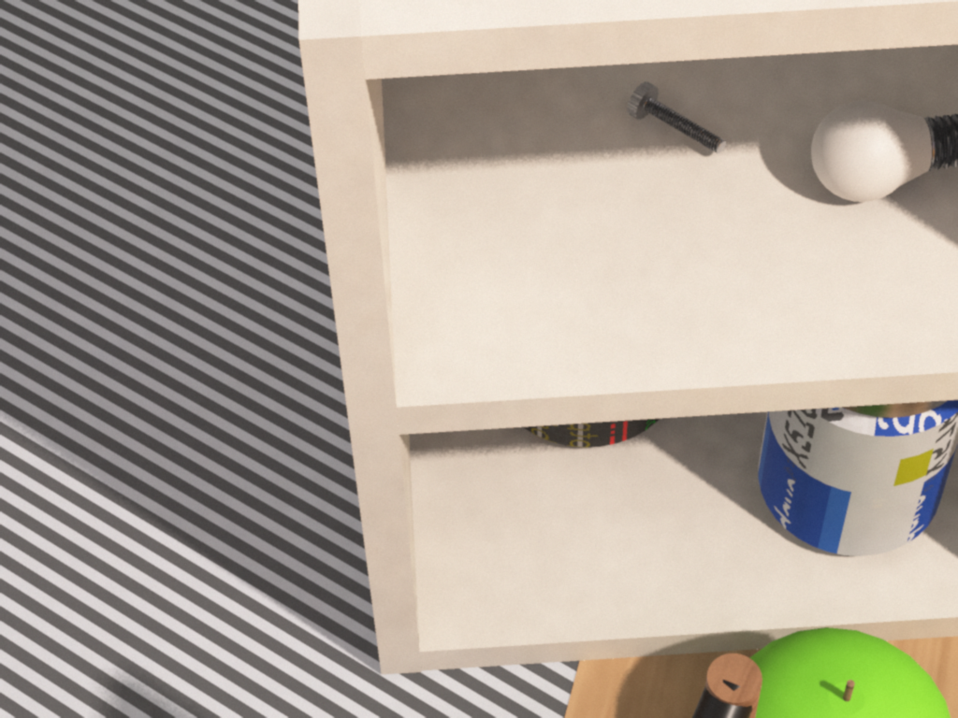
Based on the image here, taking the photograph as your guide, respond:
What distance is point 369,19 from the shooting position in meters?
0.480

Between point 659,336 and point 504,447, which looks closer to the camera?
point 659,336

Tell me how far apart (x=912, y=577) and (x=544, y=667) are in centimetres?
13.6

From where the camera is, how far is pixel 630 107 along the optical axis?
0.658 m

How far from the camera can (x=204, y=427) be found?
799 millimetres

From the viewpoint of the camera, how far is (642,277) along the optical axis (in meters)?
0.626

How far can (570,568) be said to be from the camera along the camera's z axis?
2.432 ft

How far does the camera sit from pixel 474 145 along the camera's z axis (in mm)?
659

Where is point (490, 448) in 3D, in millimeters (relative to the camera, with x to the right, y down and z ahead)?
(4, 34, 772)

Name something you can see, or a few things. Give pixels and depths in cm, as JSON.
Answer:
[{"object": "bolt", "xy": [650, 105], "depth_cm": 65.7}]

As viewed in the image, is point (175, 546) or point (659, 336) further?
point (175, 546)

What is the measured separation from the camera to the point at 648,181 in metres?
0.648

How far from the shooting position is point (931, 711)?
65.2 cm

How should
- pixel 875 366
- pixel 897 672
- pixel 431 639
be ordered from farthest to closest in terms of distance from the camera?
pixel 431 639
pixel 897 672
pixel 875 366

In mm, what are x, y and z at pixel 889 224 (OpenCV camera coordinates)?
(127, -42, 636)

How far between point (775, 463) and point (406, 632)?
142mm

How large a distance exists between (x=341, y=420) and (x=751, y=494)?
0.531 feet

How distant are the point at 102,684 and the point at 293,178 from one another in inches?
9.61
